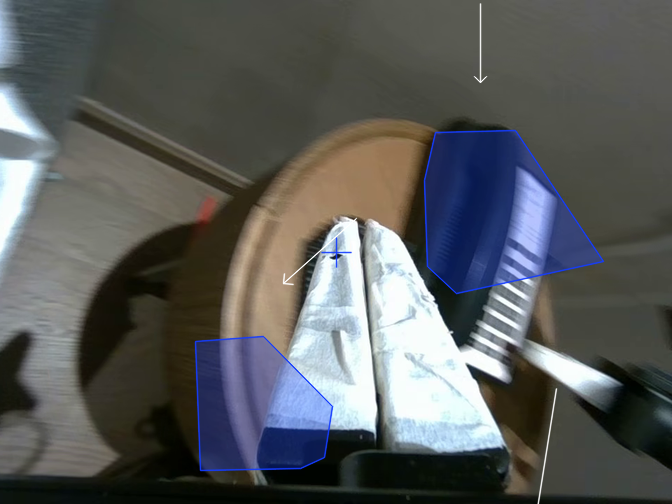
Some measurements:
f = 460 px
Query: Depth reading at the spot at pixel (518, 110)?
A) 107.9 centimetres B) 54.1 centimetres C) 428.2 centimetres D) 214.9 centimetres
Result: B) 54.1 centimetres
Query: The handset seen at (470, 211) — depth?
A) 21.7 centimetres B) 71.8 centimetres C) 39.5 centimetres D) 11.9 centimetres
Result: C) 39.5 centimetres
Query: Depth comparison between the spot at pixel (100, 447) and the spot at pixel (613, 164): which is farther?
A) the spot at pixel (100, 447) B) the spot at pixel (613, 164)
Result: A) the spot at pixel (100, 447)
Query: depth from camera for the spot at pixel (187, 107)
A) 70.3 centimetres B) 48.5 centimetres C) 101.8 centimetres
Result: A) 70.3 centimetres
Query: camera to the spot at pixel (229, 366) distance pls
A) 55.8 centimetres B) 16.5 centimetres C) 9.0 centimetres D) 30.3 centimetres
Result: D) 30.3 centimetres
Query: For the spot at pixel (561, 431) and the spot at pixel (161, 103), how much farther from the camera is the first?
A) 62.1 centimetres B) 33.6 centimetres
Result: B) 33.6 centimetres
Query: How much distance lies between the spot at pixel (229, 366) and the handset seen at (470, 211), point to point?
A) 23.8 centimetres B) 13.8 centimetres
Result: A) 23.8 centimetres
